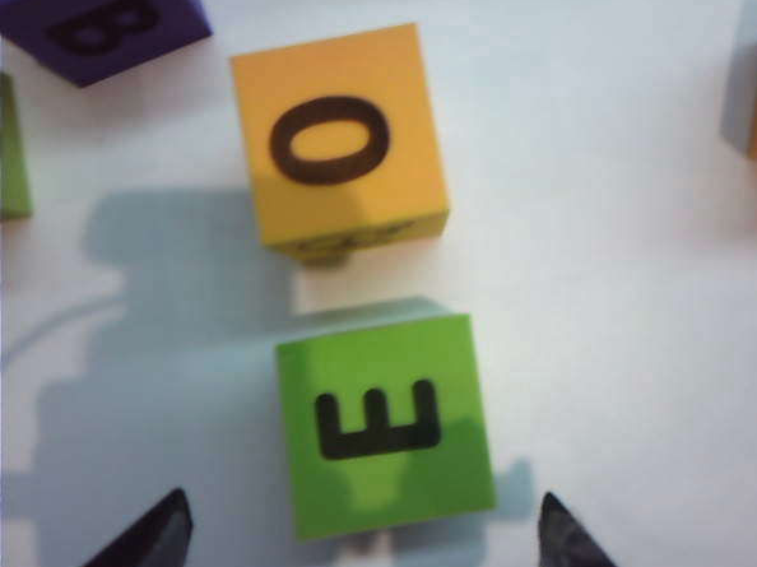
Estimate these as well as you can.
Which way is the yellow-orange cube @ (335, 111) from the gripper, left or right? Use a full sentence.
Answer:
For alignment with the yellow-orange cube @ (335, 111), the direction of travel is left.
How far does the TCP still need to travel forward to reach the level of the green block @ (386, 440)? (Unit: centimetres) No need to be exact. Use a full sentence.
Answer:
The fingertips would draw even with the green block @ (386, 440) after a forward move of 4 centimetres.
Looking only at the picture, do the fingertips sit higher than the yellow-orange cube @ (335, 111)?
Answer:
No.
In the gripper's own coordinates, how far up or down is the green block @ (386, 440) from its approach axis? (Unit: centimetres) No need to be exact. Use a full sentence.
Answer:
The gripper's vertical error to the green block @ (386, 440), expressed in its own frame, is 3 centimetres down.
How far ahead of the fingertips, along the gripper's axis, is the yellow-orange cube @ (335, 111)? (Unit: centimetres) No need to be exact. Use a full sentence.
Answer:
The axial distance from the jaws to the yellow-orange cube @ (335, 111) is 9 centimetres.
